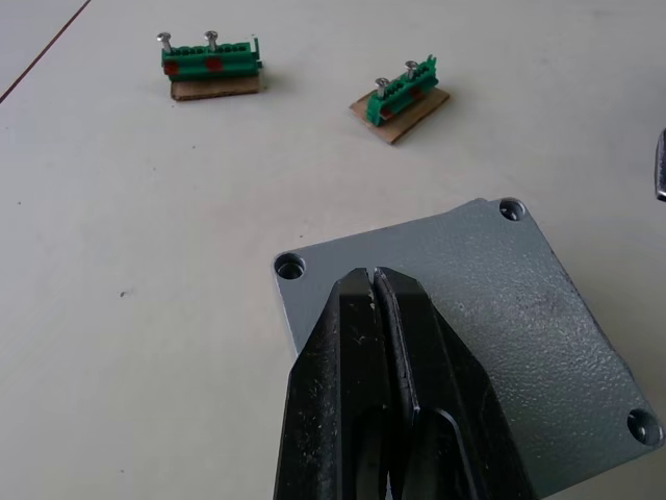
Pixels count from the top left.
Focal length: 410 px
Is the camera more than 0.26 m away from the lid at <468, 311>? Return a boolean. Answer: false
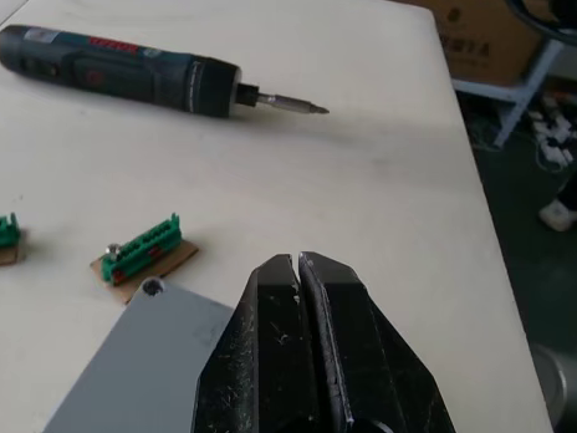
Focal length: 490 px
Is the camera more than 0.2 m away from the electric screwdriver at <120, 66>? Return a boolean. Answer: true
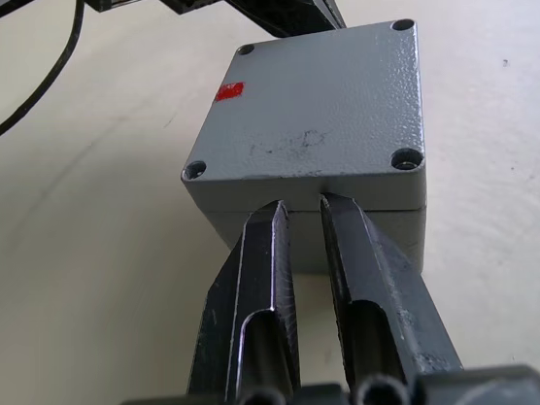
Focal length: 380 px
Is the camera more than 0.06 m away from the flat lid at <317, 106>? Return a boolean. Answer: true
